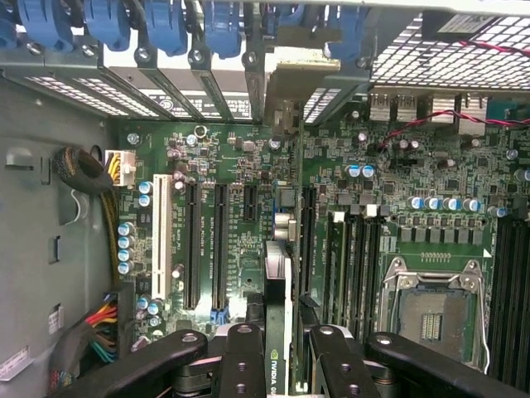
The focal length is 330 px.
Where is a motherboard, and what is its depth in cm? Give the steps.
Position in the image: (385, 227)
Edges: (122, 228), (496, 249)
Size in the image = √((496 - 122)² + (249 - 228)²) = 375 px
Actual size ≈ 27.0 cm
Depth = focal length · actual size / size in the image = 330 · 27.0 / 375 = 23.8 cm
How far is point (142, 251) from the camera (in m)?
0.233
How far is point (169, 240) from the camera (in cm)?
23.0
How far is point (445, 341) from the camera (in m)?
0.239
